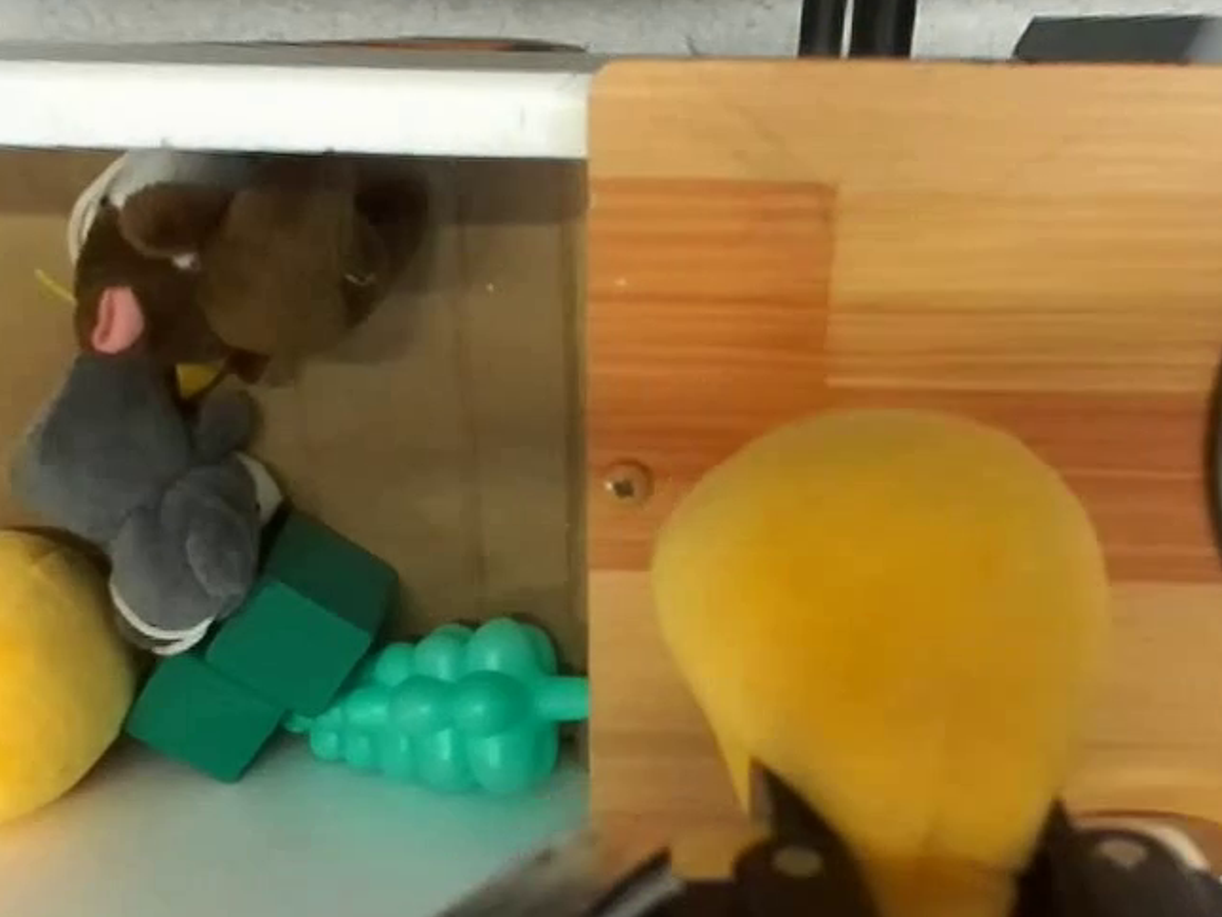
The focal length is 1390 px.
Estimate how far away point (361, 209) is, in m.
0.28
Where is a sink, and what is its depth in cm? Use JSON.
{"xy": [25, 103], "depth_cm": 21.7}
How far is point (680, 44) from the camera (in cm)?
74.1
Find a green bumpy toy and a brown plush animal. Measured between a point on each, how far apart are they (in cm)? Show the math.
Green bumpy toy: pixel (456, 712), depth ≈ 31.6 cm
Brown plush animal: pixel (274, 264), depth ≈ 27.3 cm
Difference across the image ≈ 9.4 cm
Depth difference = 31.6 − 27.3 = 4.3 cm
Distance = √(difference across the image² + depth difference²) = √(9.4² + 4.3²) = 10.3 cm
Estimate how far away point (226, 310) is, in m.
0.28
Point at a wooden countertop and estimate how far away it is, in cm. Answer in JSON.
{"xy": [1014, 264], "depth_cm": 20.5}
